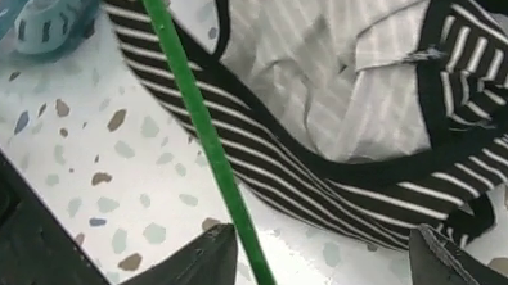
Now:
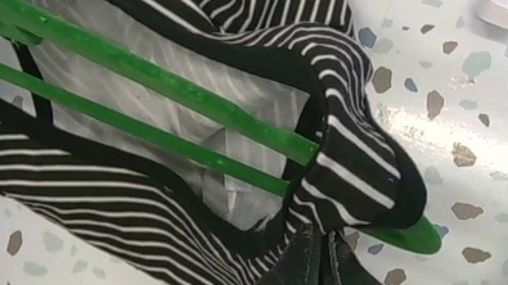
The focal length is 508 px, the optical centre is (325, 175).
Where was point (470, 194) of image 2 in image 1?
out of view
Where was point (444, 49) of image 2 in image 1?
out of view
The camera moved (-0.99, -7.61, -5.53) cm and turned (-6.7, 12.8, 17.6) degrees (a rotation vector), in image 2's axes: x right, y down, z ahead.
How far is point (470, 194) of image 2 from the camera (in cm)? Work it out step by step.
Match in image 1: out of view, so can't triangulate
Estimated depth ≈ 34.9 cm
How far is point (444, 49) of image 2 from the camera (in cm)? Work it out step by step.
Match in image 1: out of view, so can't triangulate
Estimated depth ≈ 35.5 cm
